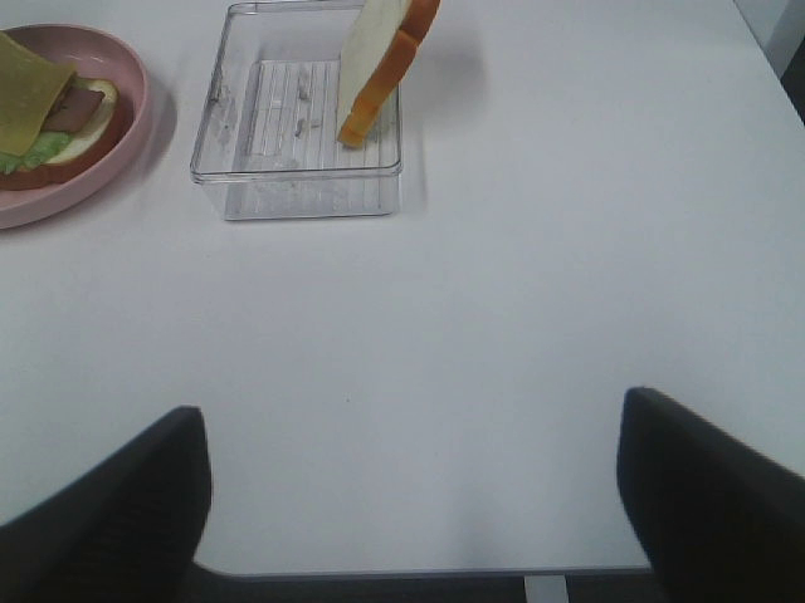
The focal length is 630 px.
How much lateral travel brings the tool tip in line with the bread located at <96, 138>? Left by 0.208 m
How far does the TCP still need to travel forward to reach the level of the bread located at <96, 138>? ~0.356 m
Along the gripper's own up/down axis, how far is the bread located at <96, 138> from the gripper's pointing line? Up by 0.005 m
